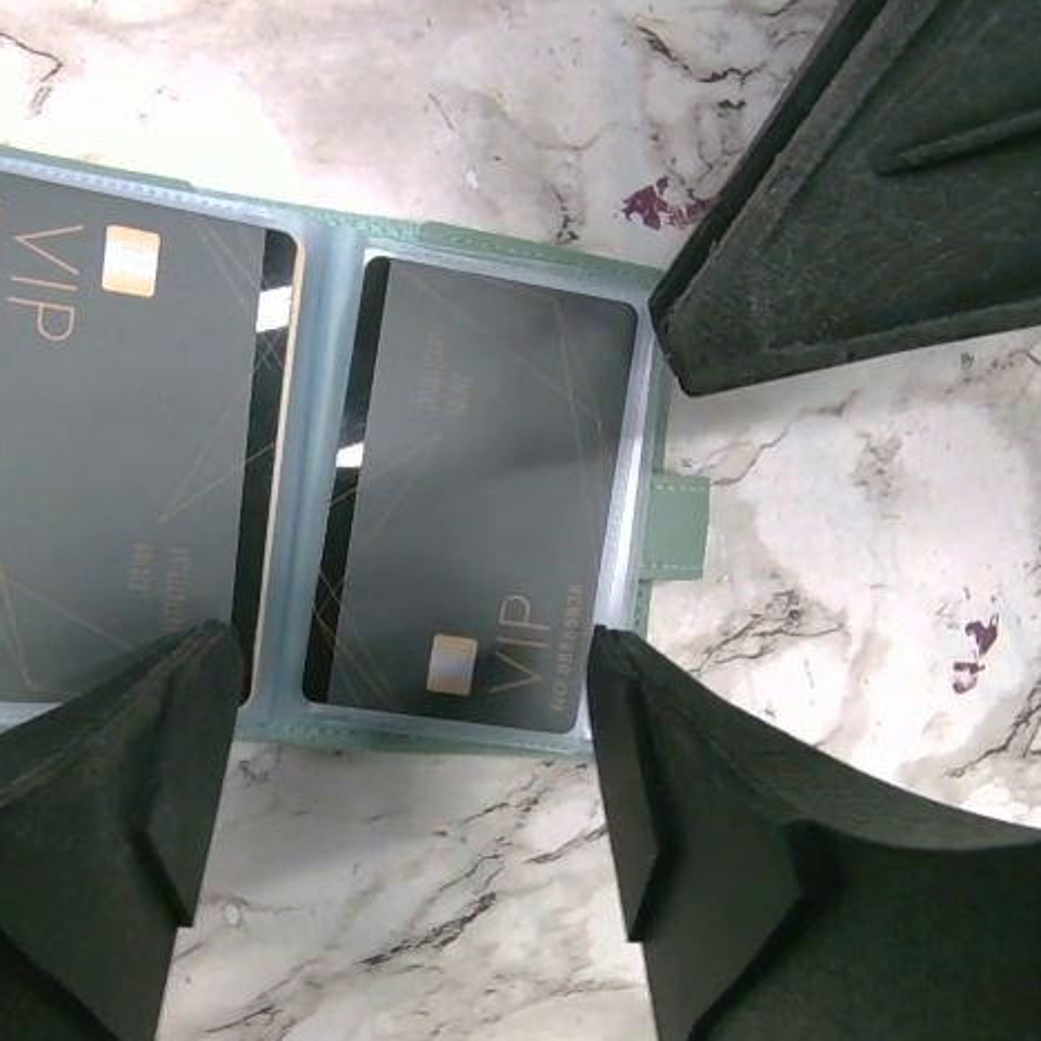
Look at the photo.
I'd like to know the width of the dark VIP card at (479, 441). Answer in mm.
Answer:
~54 mm.
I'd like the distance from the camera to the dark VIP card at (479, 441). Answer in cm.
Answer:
~16.7 cm.
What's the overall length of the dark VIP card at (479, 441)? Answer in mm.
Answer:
~85 mm.
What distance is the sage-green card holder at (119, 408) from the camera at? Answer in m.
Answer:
~0.146 m.
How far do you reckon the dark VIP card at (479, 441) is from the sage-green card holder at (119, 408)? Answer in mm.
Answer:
~65 mm.
